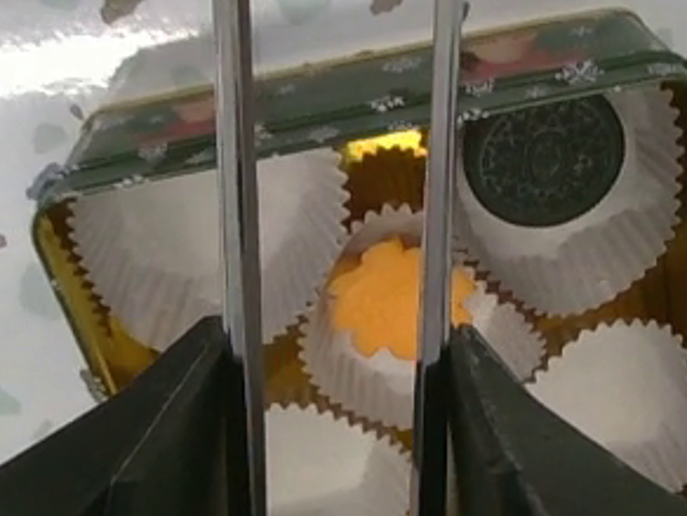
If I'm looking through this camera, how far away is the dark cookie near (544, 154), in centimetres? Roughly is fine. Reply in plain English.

The dark cookie near (544, 154) is at a depth of 25 centimetres.

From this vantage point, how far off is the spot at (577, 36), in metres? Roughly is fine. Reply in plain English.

From where the picture was taken, the spot at (577, 36) is about 0.23 metres away.

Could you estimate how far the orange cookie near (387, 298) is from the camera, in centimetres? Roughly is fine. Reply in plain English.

From the viewpoint of this photo, the orange cookie near (387, 298) is 28 centimetres away.

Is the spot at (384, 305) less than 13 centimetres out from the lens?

No.

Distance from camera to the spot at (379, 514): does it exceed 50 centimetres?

No.

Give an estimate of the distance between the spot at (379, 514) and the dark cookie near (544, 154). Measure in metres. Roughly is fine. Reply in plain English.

The Euclidean distance from the spot at (379, 514) to the dark cookie near (544, 154) measures 0.13 metres.

